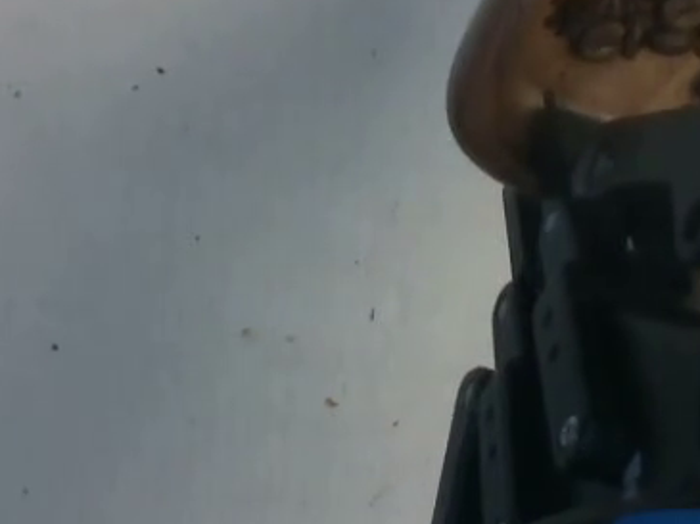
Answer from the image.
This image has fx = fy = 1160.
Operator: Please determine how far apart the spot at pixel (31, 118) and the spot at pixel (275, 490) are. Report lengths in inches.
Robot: 6.7 inches.
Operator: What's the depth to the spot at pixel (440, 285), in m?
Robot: 0.417 metres.
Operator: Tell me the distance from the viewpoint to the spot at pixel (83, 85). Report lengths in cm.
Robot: 38.6 centimetres.
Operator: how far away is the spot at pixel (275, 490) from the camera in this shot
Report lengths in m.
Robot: 0.460 metres.
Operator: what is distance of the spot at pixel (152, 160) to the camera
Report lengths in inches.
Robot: 15.6 inches.
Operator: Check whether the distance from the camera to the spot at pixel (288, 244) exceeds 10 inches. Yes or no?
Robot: Yes.
